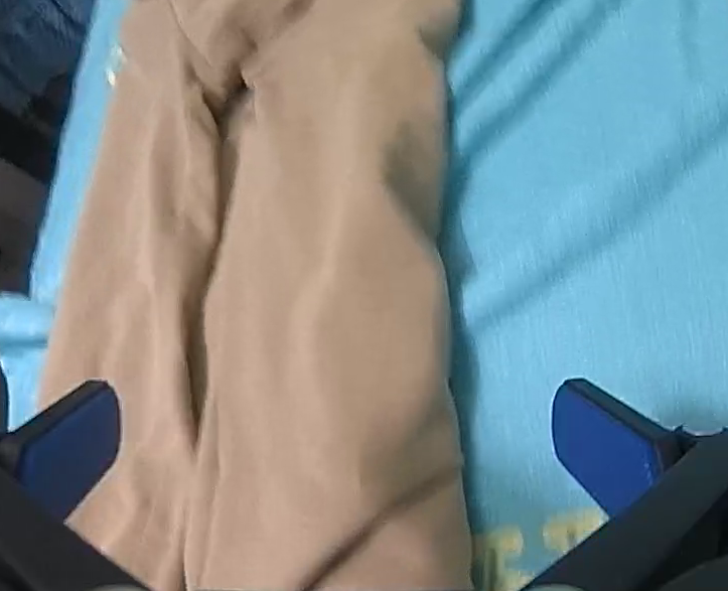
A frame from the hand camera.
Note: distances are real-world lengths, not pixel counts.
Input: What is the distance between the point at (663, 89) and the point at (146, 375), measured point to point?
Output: Approximately 23.2 cm.
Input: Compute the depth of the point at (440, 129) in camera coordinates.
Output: Approximately 27.9 cm.
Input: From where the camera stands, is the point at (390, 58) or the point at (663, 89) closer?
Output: The point at (663, 89).
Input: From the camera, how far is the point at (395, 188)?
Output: Approximately 26.6 cm.
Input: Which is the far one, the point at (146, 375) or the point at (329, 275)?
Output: The point at (146, 375).
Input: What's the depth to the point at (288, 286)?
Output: Approximately 27.1 cm.
